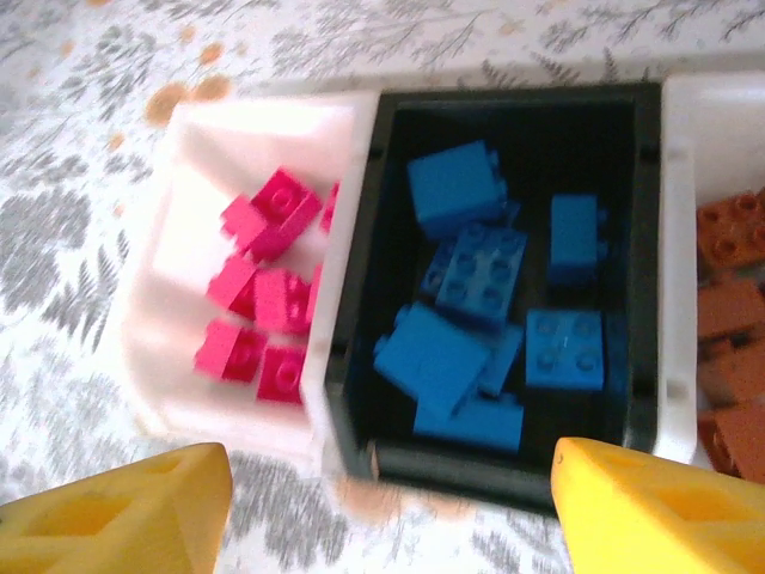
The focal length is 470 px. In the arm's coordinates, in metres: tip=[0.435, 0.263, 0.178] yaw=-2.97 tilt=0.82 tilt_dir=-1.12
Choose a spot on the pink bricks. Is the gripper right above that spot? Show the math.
Pink bricks: at (268, 299)
Going straight down, the gripper lands at: (468, 456)
Offset right in the picture ≈ -0.104 m
Offset up in the picture ≈ 0.083 m
Picture right, in the arm's axes = (cos(yaw), sin(yaw)) = (cos(-2.97), sin(-2.97)) = (-0.985, -0.171)
Picture up, in the arm's axes = (-sin(yaw), cos(yaw)) = (0.171, -0.985)
Move = offset right * picture right + offset up * picture up = -0.104 * (-0.985, -0.171) + 0.083 * (0.171, -0.985) = (0.117, -0.064) m
Target = tip + move = (0.435, 0.263) + (0.117, -0.064) = (0.552, 0.199) m
Length of the move = sqrt(0.117^2 + (-0.064)^2) = 0.133 m
Lined up (within 0.02 m)? 0.133 >= 0.02, so no
